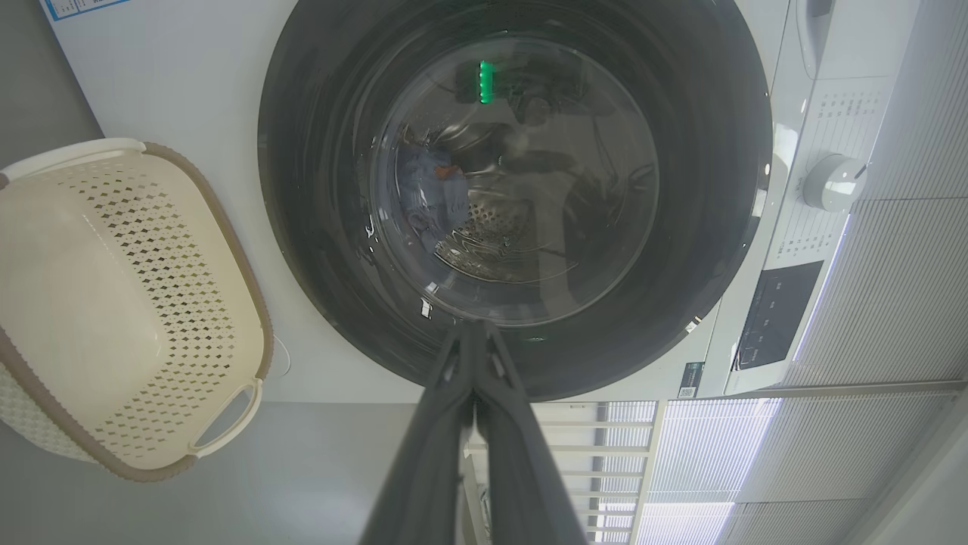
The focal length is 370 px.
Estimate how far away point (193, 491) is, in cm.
47.1
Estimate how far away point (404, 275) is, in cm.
42.7
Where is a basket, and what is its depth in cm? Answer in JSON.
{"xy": [136, 331], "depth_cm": 42.0}
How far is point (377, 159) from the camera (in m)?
0.37
